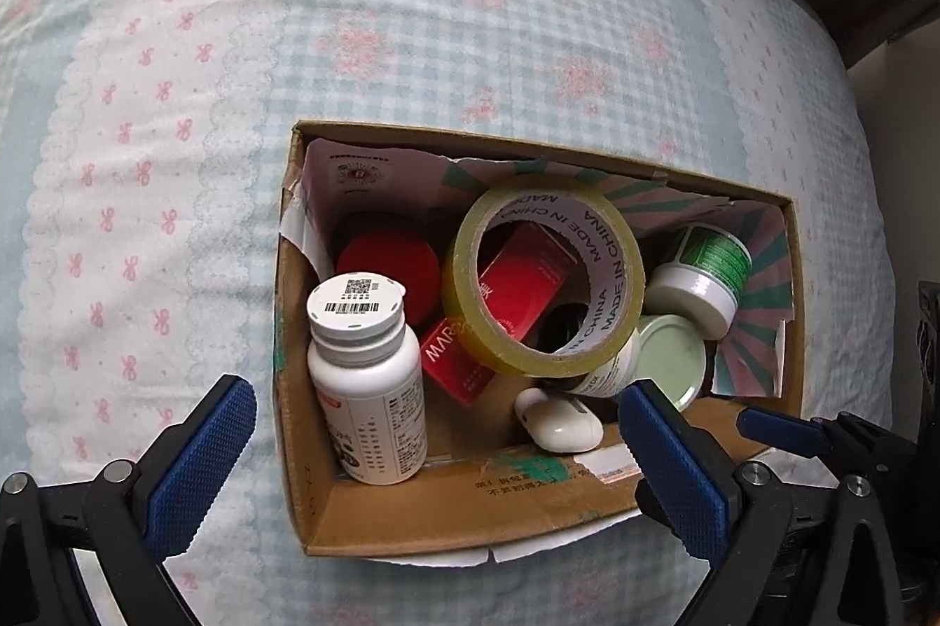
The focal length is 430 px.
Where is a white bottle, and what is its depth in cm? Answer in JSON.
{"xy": [363, 356], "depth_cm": 15.6}
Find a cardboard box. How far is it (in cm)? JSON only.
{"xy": [457, 504], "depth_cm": 17.8}
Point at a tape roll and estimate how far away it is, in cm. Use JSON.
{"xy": [557, 204], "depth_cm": 20.6}
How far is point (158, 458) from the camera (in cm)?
7.2
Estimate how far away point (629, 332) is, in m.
0.18
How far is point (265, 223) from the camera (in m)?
0.24
